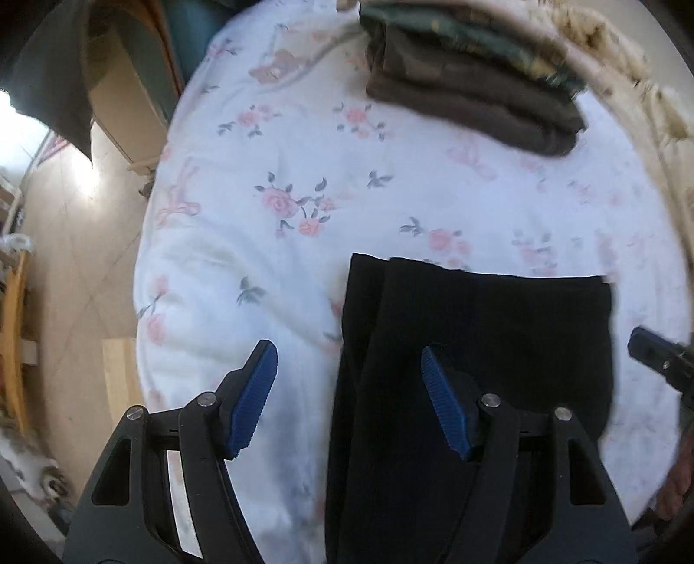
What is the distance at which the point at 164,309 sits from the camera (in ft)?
0.44

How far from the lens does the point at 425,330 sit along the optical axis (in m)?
0.13

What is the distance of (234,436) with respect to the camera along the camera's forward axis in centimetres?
6.3

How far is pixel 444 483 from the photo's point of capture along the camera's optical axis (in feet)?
0.36

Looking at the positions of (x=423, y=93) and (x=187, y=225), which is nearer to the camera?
(x=187, y=225)

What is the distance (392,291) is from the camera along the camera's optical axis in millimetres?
136

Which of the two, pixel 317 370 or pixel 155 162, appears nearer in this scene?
pixel 317 370

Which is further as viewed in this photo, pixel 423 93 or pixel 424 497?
pixel 423 93

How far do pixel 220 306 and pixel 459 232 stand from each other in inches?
6.44

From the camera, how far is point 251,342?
137 mm

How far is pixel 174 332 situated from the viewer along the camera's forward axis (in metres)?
0.13

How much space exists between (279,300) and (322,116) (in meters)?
0.16

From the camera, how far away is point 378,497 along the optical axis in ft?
0.35

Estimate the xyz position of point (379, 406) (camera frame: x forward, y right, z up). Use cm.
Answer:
(12.1, 1.5, -6.3)

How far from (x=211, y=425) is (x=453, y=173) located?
0.734 ft

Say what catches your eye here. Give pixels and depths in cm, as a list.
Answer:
- pants (476, 347): 13.4 cm
- white flowered sheet (282, 208): 16.4 cm

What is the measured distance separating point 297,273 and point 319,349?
0.150 feet

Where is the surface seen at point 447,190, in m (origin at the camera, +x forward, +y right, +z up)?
(0.189, 0.076, 0.068)
